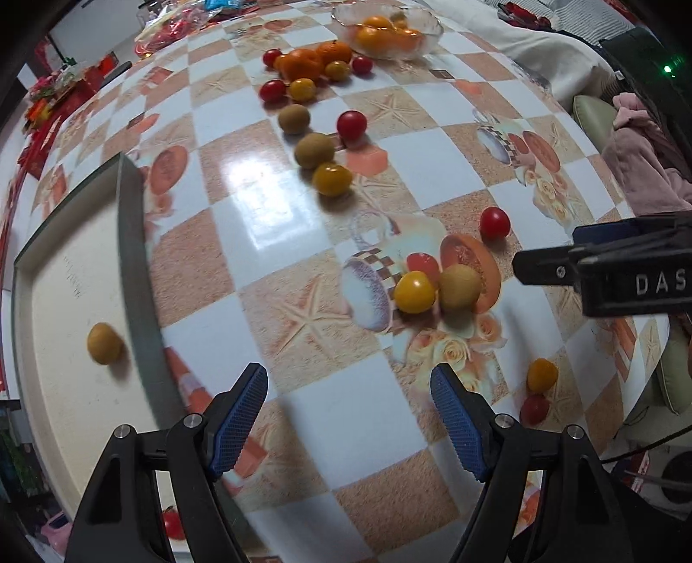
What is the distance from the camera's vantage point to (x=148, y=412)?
99 mm

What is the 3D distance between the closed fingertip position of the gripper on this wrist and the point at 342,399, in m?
0.03

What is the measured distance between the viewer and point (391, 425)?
0.14 meters

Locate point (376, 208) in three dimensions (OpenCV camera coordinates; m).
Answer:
(0.018, -0.055, 0.164)

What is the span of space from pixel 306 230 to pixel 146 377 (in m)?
0.13

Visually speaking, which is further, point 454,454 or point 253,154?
point 253,154

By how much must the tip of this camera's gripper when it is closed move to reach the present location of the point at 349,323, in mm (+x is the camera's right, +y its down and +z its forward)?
(1, -19, 18)

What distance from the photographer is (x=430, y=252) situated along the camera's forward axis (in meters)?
0.16

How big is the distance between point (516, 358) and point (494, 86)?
0.30 meters

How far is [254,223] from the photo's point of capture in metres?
0.16

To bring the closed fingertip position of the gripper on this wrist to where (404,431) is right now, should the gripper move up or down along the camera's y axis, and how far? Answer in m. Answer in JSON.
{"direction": "down", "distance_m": 0.043}

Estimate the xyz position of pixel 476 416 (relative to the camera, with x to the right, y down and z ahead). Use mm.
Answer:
(43, 40, 75)

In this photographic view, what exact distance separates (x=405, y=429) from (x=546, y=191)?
0.738 ft

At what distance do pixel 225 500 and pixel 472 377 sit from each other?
0.17 meters

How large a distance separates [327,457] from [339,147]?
0.671 feet

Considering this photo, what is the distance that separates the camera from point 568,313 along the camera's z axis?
0.15 m

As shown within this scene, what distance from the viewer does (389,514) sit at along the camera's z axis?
0.12 meters

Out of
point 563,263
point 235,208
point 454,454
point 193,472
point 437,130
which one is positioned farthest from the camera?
point 437,130

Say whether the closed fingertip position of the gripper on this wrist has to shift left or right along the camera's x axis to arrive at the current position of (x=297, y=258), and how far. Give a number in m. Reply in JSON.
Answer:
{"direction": "left", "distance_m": 0.030}

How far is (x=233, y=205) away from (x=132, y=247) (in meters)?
0.08

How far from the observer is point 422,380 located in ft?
0.47

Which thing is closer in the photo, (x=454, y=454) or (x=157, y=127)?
(x=454, y=454)

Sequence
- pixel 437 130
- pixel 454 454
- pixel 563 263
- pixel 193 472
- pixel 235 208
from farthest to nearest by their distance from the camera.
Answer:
pixel 437 130, pixel 235 208, pixel 454 454, pixel 563 263, pixel 193 472

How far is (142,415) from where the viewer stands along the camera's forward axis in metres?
0.12

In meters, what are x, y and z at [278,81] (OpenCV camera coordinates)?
(-0.059, -0.182, 0.168)

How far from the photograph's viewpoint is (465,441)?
73 millimetres
